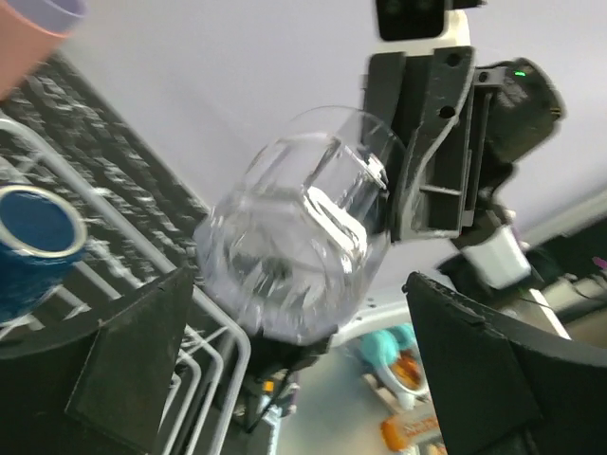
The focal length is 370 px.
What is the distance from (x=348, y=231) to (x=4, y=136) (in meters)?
0.486

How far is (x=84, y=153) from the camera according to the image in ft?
1.710

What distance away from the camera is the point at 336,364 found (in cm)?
77.0

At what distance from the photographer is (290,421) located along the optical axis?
559 mm

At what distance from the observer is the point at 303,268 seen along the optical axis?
126 millimetres

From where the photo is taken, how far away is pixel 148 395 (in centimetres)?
10.6

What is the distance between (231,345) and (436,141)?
426mm

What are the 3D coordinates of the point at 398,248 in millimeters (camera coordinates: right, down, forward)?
(202, 38, 796)

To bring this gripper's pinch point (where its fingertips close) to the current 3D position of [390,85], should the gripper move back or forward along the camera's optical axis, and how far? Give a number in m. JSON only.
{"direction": "forward", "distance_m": 0.052}

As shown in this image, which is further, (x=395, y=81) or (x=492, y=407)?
(x=395, y=81)

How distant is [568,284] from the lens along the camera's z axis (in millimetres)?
872

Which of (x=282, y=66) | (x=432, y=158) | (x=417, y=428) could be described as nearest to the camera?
(x=432, y=158)

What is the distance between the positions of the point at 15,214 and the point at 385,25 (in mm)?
297

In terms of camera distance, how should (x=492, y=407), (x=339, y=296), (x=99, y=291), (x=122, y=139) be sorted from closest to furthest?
(x=492, y=407) < (x=339, y=296) < (x=99, y=291) < (x=122, y=139)

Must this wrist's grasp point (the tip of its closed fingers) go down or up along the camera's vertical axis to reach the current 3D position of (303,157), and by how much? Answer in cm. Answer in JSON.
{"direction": "up", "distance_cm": 4.9}

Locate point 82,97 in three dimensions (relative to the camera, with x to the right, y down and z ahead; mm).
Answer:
(-356, -214, 585)

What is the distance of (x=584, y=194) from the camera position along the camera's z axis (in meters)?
0.711

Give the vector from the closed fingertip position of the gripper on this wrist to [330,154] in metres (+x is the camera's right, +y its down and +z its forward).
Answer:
(0.012, -0.050, 0.001)

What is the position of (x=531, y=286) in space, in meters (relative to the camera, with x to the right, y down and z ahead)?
(0.304, 0.075, 0.491)

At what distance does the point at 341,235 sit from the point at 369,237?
17 mm

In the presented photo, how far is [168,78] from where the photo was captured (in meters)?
0.680

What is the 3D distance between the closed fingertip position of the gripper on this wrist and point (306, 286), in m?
0.023

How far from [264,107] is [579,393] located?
27.27 inches

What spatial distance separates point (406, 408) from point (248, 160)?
2.060 feet

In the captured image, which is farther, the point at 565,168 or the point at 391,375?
the point at 391,375

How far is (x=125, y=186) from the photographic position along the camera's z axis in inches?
21.74
